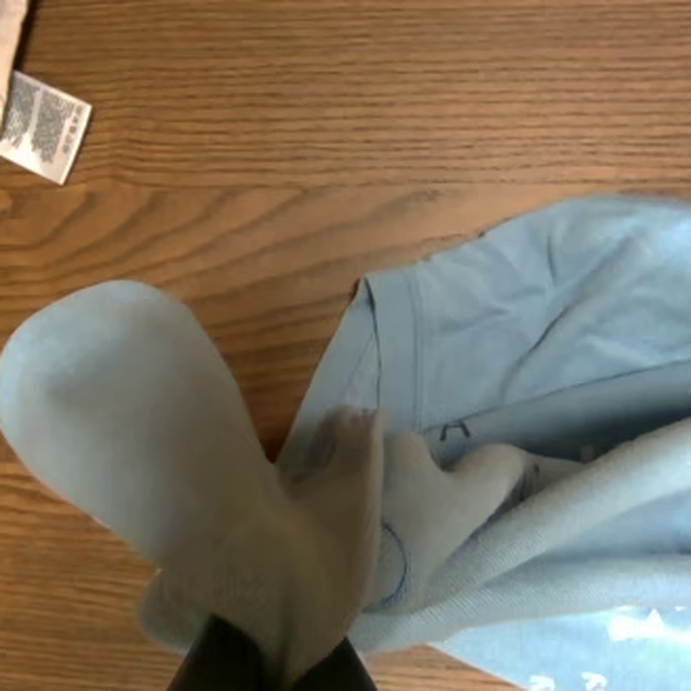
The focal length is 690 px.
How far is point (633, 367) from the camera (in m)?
0.273
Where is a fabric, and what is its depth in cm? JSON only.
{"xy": [652, 369], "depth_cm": 27.1}
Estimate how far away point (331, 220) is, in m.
0.288
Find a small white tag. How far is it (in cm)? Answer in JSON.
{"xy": [45, 114], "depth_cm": 29.6}
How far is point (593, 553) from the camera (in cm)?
26.9
